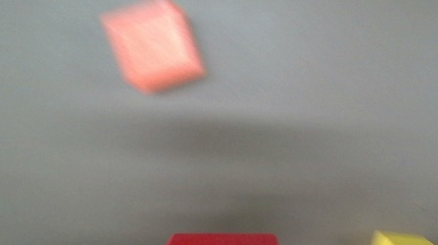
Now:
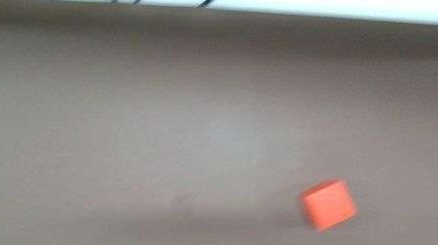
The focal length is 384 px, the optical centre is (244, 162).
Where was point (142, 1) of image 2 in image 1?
out of view
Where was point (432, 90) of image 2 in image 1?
out of view
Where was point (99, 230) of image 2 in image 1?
out of view
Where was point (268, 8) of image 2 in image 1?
out of view
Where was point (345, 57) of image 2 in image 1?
out of view
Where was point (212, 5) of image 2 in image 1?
out of view
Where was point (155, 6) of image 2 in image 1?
out of view
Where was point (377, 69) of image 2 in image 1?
out of view
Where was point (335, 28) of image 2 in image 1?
out of view
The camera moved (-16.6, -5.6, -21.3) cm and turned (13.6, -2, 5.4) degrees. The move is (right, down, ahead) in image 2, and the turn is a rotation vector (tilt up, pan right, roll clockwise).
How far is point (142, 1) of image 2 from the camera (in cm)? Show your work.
Same point in image 1: out of view, so can't triangulate
Depth by eye ~ 52.2 cm
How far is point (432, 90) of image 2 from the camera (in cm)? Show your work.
Same point in image 1: out of view, so can't triangulate
Depth by eye ~ 54.7 cm
